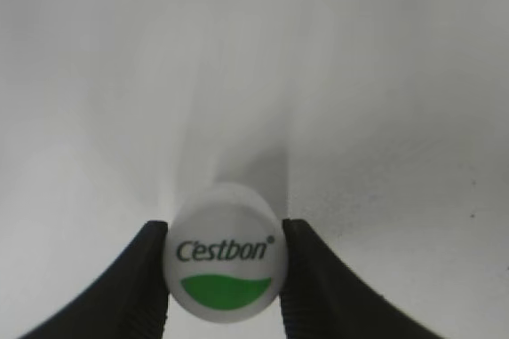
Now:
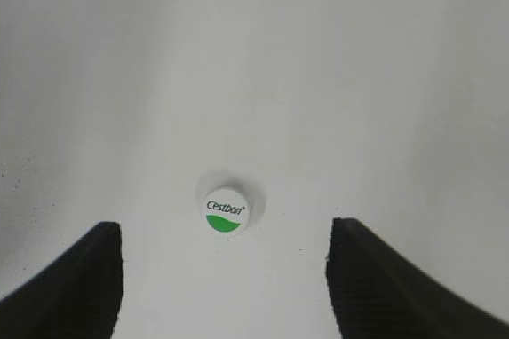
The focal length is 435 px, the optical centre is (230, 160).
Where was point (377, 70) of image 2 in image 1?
out of view
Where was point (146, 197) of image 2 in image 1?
[49, 184]
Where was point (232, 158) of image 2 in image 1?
[226, 100]
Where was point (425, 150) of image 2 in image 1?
out of view
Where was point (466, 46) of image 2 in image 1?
out of view
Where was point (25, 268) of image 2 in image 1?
out of view
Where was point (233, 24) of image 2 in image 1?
out of view
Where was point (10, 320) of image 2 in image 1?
on the gripper
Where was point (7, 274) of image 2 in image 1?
out of view
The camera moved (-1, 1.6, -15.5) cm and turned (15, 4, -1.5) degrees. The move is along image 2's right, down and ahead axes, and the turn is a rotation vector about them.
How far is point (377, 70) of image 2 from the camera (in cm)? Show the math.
Match in image 1: out of view, so can't triangulate
Depth ≈ 25.8 cm
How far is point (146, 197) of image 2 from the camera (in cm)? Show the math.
Match in image 1: (49, 184)
Lens distortion: small
Without the rotation = (49, 184) rotated by (-15, -4, 1.5) degrees = (0, 300)
Shift in x = 0 - 146 = -146 px
Pixels from centre = 0 - 230 = -230 px
Depth = (focal length × move right - pixels from centre × move ahead) / shift = (435 × (-1) - (-230) × (-15.5)) / (-146) = (-435 - 3565) / (-146) = -4000 / (-146) = 27.4 cm
